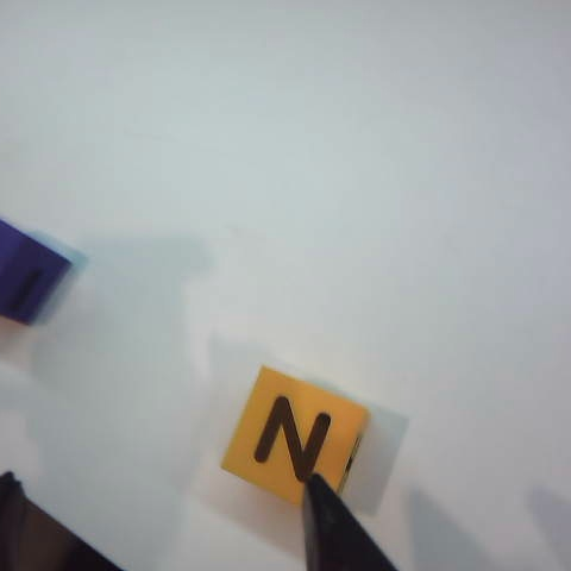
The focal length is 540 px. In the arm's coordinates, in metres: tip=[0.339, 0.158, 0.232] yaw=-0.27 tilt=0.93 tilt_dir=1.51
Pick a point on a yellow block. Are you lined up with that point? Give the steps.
Yellow block: pixel (295, 435)
Going straight down, the gripper lands at: (292, 490)
Offset right in the picture ≈ 0.002 m
Offset up in the picture ≈ 0.022 m
Picture right, in the arm's axes = (cos(yaw), sin(yaw)) = (cos(-0.27), sin(-0.27)) = (0.964, -0.267)
Picture up, in the arm's axes = (-sin(yaw), cos(yaw)) = (0.267, 0.964)
Move = offset right * picture right + offset up * picture up = 0.002 * (0.964, -0.267) + 0.022 * (0.267, 0.964) = (0.008, 0.021) m
New position = tip + move = (0.339, 0.158) + (0.008, 0.021) = (0.347, 0.179) m
Length of the move = sqrt(0.008^2 + 0.021^2) = 0.022 m
Lined up (within 0.02 m)? 0.022 >= 0.02, so no
